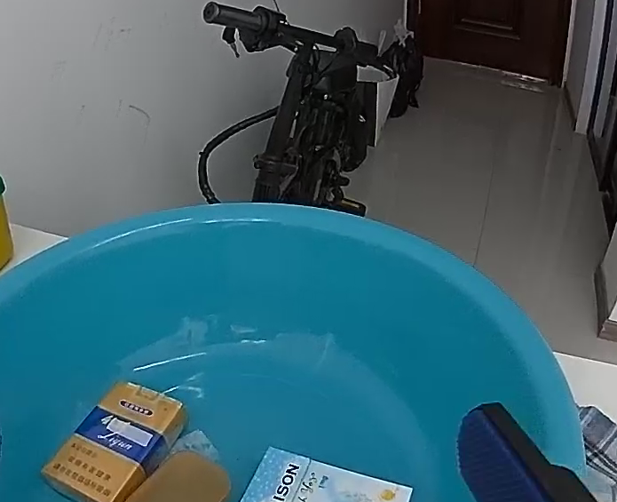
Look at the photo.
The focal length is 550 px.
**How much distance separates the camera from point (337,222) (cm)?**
~37.7 cm

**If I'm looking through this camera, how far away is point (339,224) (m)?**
~0.375 m

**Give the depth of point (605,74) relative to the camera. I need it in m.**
~2.562 m

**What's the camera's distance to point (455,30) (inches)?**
~146.4 in

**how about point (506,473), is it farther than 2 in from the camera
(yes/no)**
yes

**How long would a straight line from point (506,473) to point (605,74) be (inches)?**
~122.5 in

